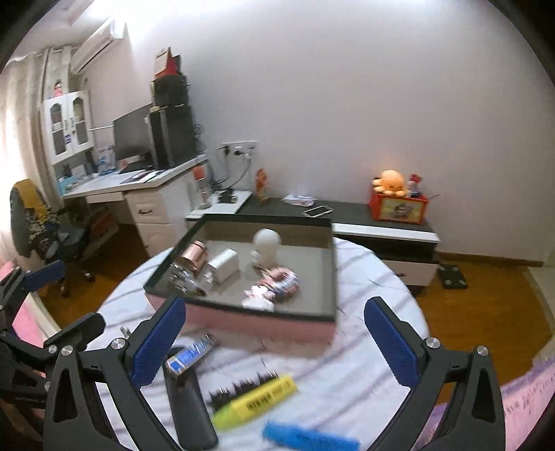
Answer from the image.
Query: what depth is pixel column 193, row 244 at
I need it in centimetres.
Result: around 38.0 cm
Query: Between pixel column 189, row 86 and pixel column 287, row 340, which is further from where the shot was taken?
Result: pixel column 189, row 86
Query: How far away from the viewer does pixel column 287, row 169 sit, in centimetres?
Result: around 131.6 cm
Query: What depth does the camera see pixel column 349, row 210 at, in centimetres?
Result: around 122.5 cm
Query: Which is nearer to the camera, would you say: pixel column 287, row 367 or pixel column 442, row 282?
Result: pixel column 287, row 367
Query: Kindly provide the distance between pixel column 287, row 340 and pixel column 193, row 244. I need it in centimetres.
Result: around 23.9 cm
